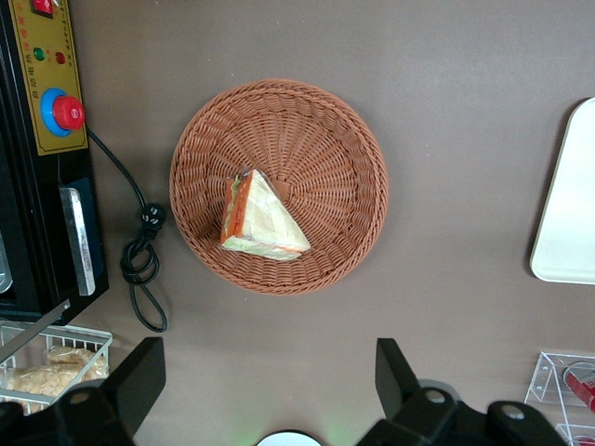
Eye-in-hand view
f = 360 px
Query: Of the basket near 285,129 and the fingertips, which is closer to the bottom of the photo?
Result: the fingertips
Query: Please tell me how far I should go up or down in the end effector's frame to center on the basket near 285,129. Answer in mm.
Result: 129 up
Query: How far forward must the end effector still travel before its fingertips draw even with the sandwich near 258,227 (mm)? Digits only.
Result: 278
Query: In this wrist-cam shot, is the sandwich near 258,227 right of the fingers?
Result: no
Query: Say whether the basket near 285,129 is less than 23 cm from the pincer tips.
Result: no
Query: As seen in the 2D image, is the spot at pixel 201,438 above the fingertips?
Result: no
